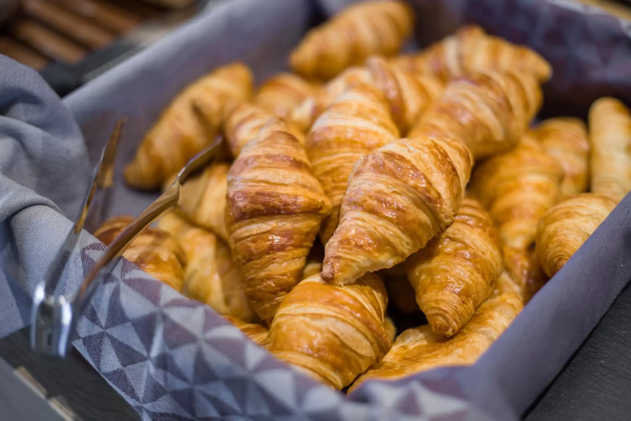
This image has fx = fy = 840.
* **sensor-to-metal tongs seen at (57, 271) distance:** 501 mm.
